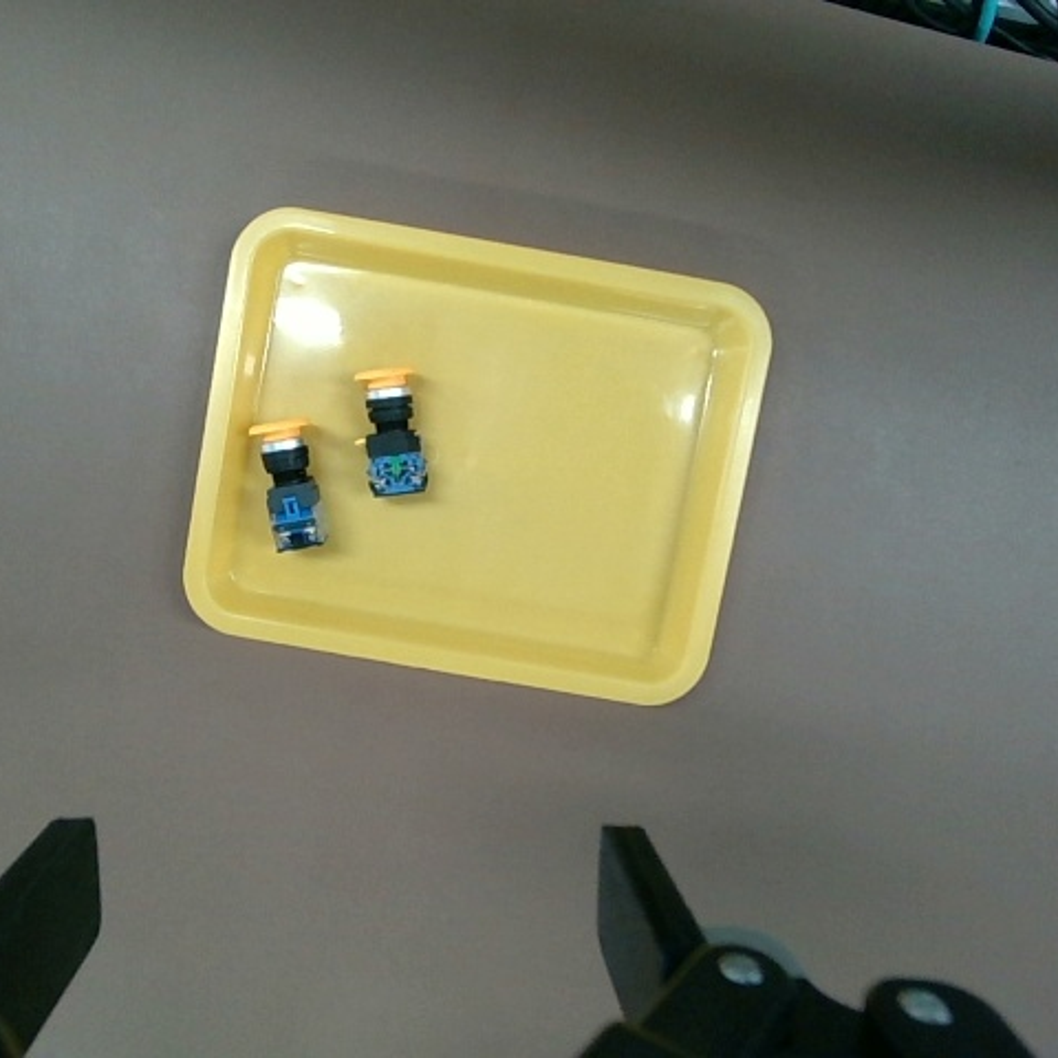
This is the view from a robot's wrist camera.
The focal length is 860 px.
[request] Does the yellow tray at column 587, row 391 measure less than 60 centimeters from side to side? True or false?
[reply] true
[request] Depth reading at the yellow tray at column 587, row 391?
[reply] roughly 54.7 centimeters
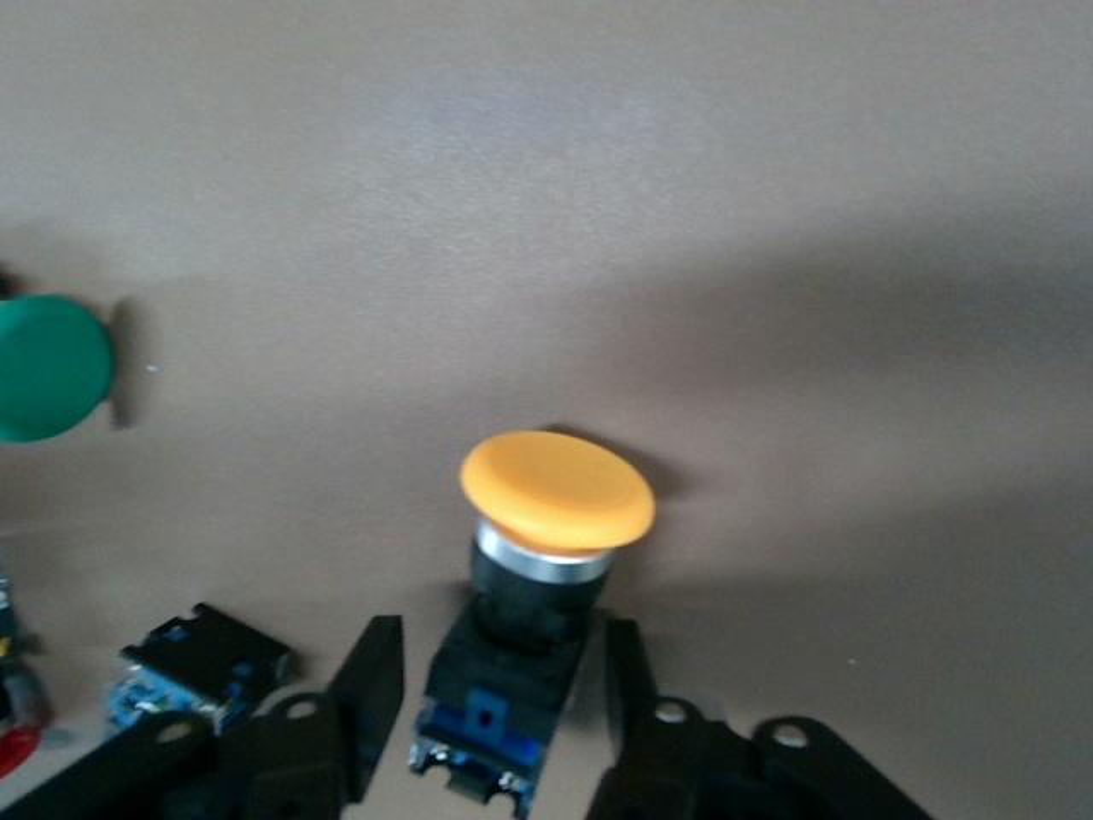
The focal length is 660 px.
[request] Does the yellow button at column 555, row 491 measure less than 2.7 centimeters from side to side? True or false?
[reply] false
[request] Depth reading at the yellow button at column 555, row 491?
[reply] roughly 12.2 centimeters
